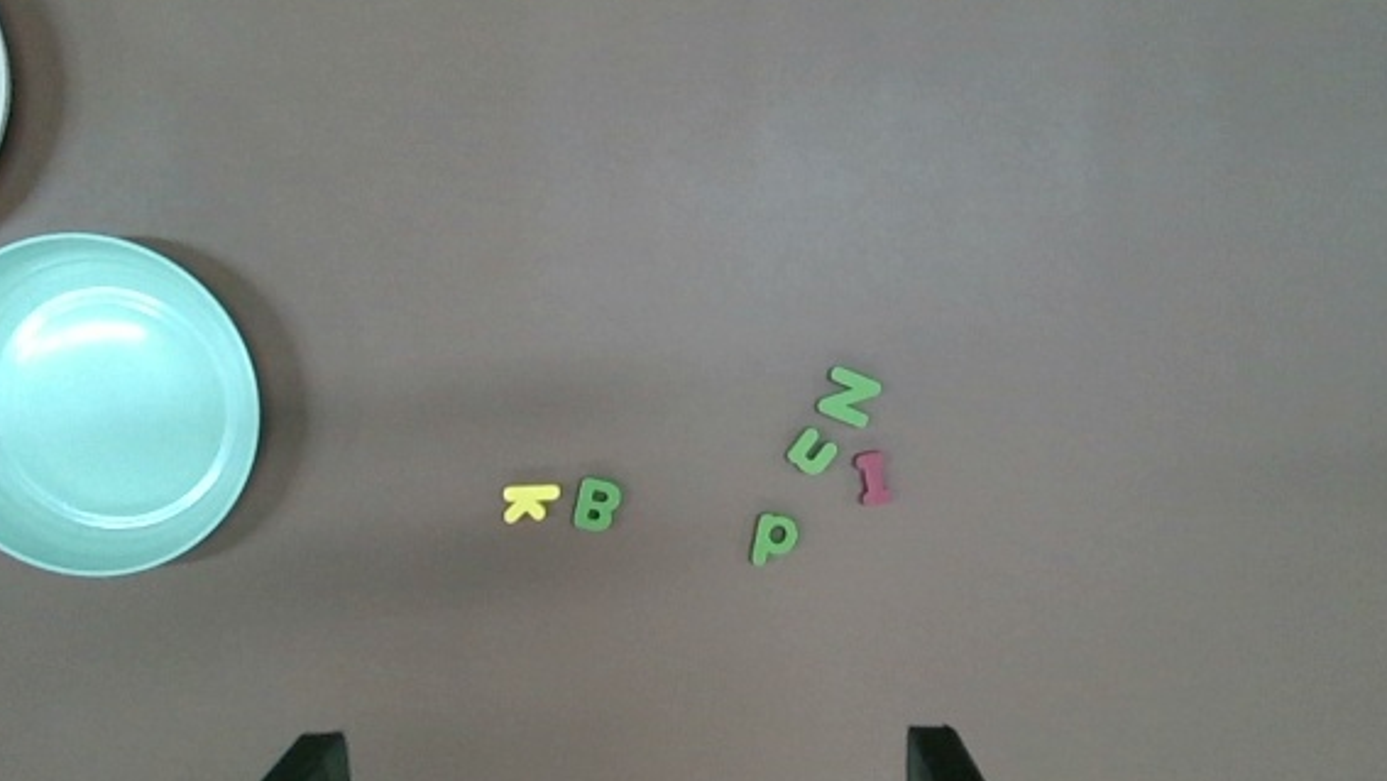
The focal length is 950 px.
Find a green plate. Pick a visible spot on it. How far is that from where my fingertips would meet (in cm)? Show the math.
Where the fingertips would meet: at (630, 743), depth: about 16.4 cm
Green plate: at (81, 375), depth: about 55.7 cm
Ahead = object depth - fingertip depth = 55.7 - 16.4 = 39.3 cm
Right of the fingertips: about -35.2 cm
Down from the fingertips: about -7.3 cm
Distance = sqrt(ahead^2 + right^2 + down^2) = sqrt(39.3^2 + (-35.2)^2 + (-7.3)^2) = 53.3 cm
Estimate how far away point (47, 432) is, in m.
0.561
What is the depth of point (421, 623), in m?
0.586
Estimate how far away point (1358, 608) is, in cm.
59.6
